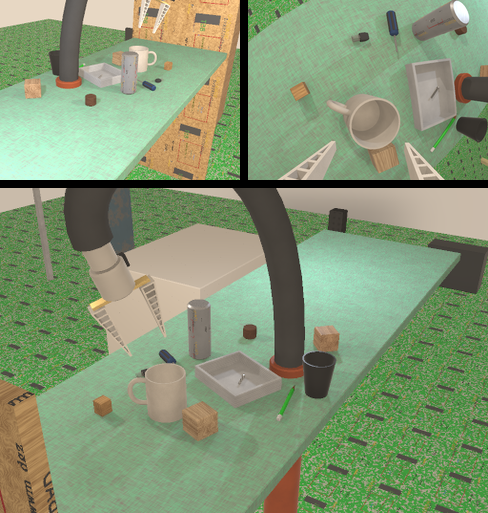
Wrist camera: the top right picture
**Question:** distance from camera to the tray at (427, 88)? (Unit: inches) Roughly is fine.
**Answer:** 13 inches

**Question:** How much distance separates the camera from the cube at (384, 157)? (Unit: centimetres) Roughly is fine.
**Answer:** 26 centimetres

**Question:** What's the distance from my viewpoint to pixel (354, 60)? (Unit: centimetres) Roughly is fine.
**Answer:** 28 centimetres

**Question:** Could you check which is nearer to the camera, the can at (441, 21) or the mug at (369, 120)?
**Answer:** the can

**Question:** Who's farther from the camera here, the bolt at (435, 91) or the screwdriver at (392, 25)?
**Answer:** the bolt

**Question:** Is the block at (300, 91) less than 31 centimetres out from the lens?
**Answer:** yes

